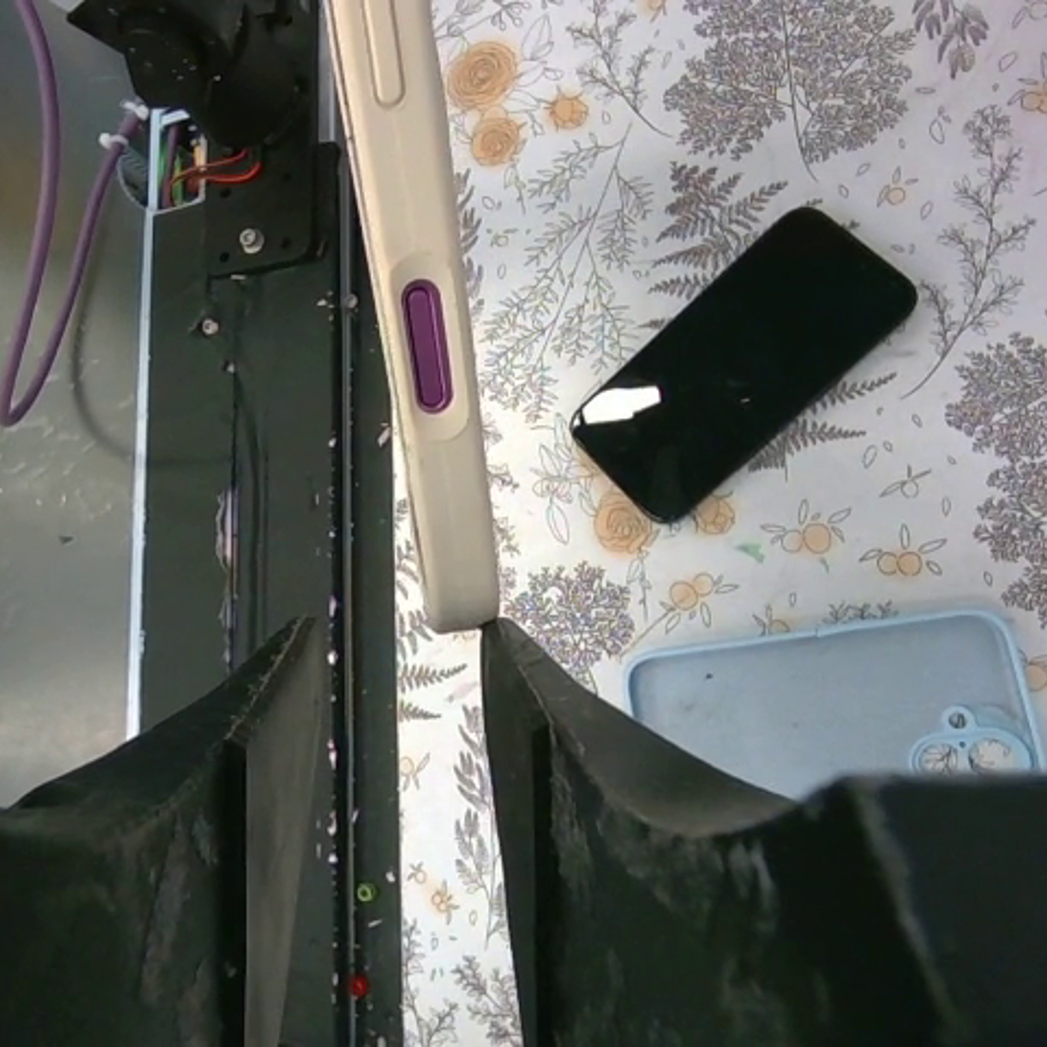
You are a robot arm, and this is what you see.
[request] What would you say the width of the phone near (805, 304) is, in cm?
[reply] 6.9 cm
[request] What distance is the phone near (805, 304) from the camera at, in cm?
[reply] 37.5 cm
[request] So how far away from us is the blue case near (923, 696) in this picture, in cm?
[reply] 34.2 cm
